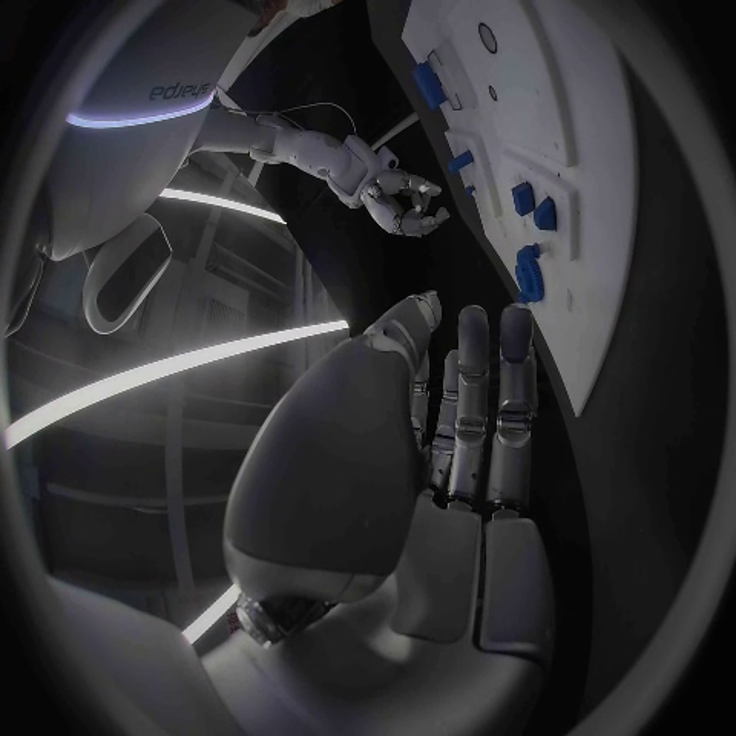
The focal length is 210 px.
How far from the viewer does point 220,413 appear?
1592mm

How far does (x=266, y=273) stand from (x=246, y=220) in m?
0.694

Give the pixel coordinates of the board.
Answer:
(589, 169)

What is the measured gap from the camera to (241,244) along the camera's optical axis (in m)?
2.051

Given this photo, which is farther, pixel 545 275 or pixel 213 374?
pixel 213 374

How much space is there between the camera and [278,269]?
2.452m

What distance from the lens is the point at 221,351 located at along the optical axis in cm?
119.2

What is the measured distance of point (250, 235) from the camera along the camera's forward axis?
218.1cm

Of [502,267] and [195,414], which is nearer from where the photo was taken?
[502,267]

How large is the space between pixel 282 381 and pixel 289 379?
76 millimetres

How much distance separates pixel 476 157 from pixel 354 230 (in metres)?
1.152

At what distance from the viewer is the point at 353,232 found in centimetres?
123.1

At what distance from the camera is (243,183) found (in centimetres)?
212.1

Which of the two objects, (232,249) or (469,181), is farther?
(232,249)

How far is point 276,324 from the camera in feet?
7.566

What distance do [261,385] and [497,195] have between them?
2.299 metres

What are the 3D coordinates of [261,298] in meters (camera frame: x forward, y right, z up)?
(2.194, -1.279, 0.670)

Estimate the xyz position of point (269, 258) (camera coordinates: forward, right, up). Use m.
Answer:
(2.371, -1.315, 1.157)
